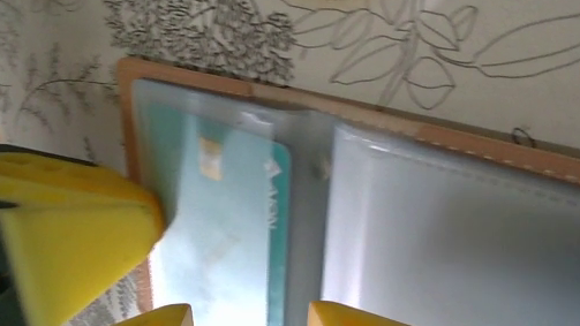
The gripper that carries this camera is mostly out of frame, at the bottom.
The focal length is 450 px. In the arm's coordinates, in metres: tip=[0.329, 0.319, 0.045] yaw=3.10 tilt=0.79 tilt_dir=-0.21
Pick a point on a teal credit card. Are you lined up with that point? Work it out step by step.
Teal credit card: at (220, 211)
Where the gripper would land, going straight down: (320, 275)
Offset right in the image ≈ -0.029 m
Offset up in the image ≈ 0.010 m
Image right, in the arm's axes = (cos(yaw), sin(yaw)) = (cos(3.10), sin(3.10)) = (-0.999, 0.042)
Image up, in the arm's axes = (-sin(yaw), cos(yaw)) = (-0.042, -0.999)
Move = offset right · image right + offset up · image up = -0.029 · (-0.999, 0.042) + 0.010 · (-0.042, -0.999) = (0.029, -0.011) m
Goal = tip + move = (0.329, 0.319) + (0.029, -0.011) = (0.358, 0.308) m
Length of the move = √(0.029² + (-0.011)²) = 0.031 m
Lined up (within 0.02 m)? 0.031 ≥ 0.02, so no
